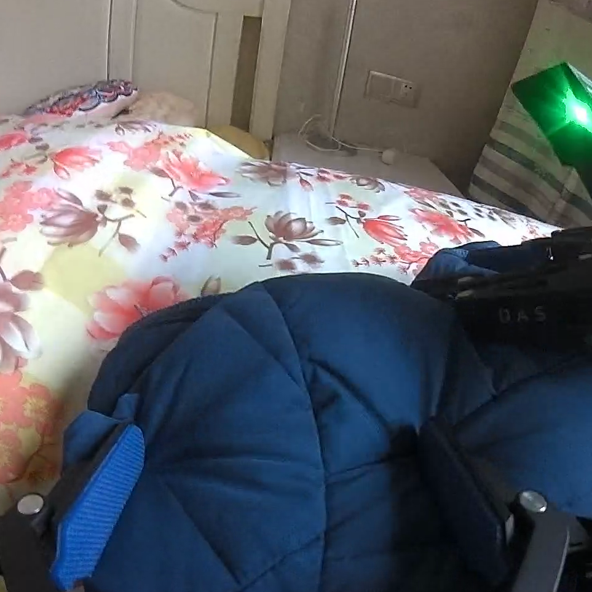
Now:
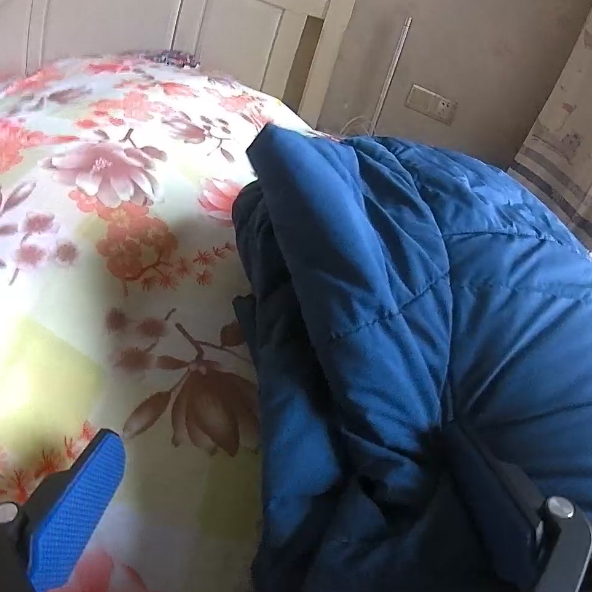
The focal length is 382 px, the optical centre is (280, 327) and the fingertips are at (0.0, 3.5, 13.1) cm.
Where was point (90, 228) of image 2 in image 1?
out of view
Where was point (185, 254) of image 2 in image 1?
[73, 418]
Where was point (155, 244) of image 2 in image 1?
[35, 423]
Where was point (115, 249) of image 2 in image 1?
out of view
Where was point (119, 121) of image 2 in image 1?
out of view
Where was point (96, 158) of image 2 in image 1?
out of view
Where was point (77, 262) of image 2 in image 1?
out of view
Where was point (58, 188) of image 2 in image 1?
out of view
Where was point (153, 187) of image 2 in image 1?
[26, 337]
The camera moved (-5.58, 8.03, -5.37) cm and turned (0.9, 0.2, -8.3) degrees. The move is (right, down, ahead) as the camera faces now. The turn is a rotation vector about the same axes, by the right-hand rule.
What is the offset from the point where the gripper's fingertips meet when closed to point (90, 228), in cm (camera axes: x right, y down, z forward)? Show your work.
In image 1: out of view, so can't triangulate
Depth ≈ 17.9 cm
Right of the camera ≈ -10.1 cm
Down from the camera ≈ -5.2 cm
Offset = (right, down, depth) - fingertips = (-10.1, -5.2, 17.9) - (0.0, 3.5, 13.1) = (-10.1, -8.7, 4.8) cm
Between the fingers? no
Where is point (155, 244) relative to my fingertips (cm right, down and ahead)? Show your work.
In image 1: (35, 423)
Lens distortion: too large to triangulate
Depth ≈ 20.7 cm
Right of the camera ≈ -7.2 cm
Down from the camera ≈ -4.7 cm
Offset = (right, down, depth) - fingertips = (-7.2, -4.7, 20.7) - (0.0, 3.5, 13.1) = (-7.2, -8.2, 7.6) cm
Between the fingers? no
